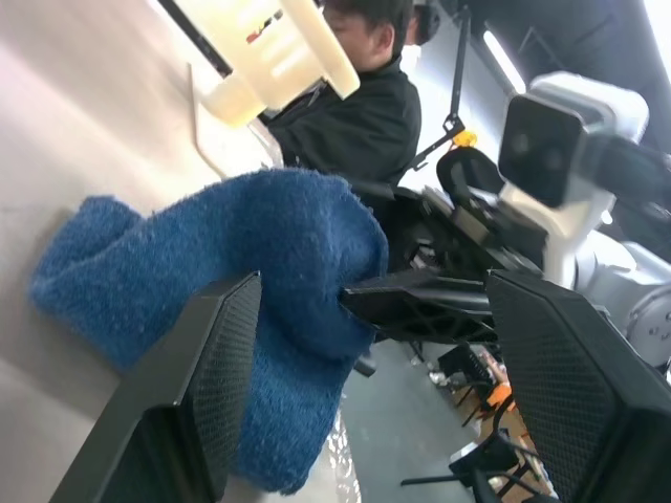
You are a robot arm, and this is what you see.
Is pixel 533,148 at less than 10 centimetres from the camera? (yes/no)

No.

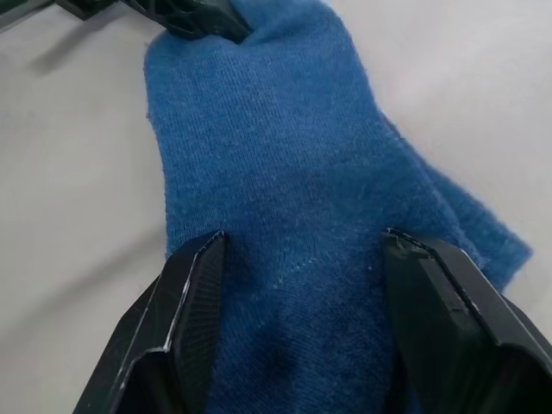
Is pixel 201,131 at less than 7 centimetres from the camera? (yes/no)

No.

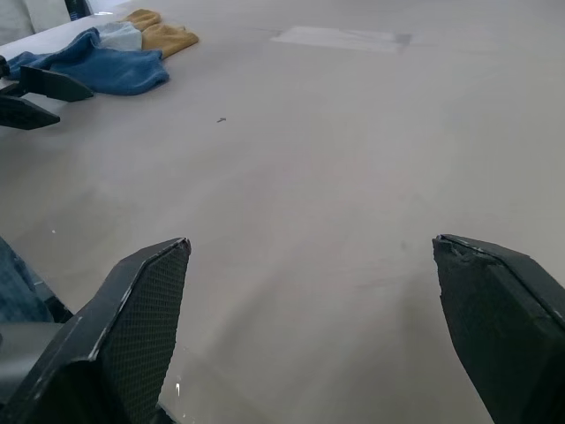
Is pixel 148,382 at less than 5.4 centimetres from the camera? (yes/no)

No.

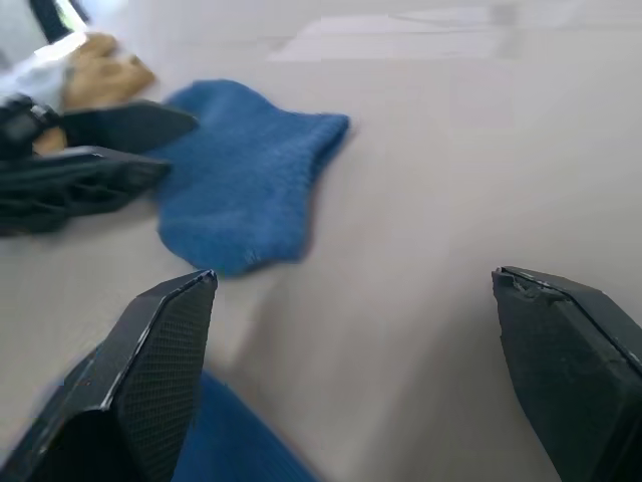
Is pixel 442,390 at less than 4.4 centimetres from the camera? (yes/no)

No.

